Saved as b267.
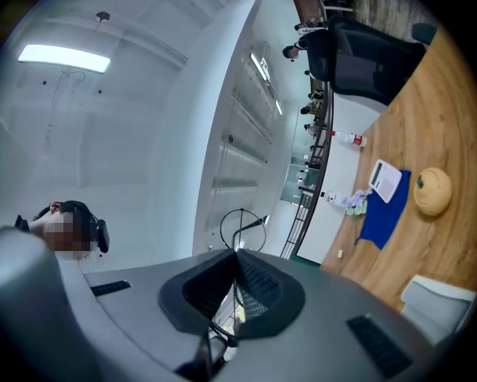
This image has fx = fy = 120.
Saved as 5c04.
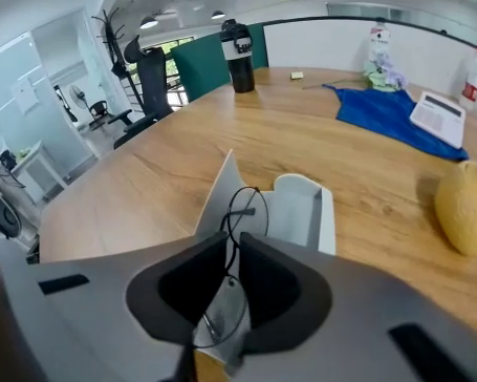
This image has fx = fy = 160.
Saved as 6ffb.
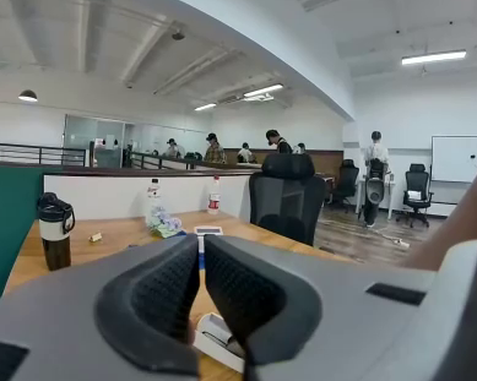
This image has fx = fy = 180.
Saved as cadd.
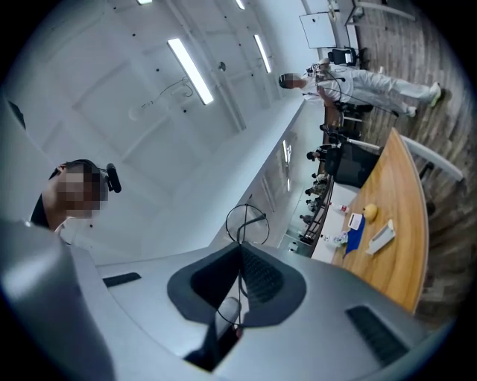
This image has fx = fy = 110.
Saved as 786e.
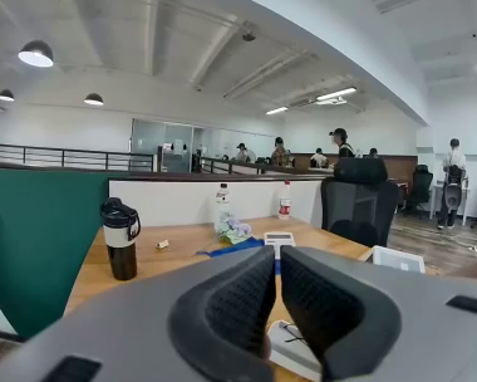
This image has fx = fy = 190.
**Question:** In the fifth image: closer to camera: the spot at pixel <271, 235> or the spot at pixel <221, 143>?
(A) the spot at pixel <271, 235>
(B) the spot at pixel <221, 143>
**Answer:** A

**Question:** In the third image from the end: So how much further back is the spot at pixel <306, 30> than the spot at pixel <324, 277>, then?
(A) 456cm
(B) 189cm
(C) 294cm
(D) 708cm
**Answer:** B

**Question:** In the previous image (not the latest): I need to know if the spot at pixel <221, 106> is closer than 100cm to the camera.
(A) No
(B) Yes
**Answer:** A

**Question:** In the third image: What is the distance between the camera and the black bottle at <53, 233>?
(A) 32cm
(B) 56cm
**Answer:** A

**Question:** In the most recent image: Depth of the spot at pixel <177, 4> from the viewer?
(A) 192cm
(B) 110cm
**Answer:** A

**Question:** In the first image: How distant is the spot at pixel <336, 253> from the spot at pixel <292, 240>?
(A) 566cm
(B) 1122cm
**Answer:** A

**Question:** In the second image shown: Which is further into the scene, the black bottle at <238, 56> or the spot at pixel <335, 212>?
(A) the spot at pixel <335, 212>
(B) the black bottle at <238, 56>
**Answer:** B

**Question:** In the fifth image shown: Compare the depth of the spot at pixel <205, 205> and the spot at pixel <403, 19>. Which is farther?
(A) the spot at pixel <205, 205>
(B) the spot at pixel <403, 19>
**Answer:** B

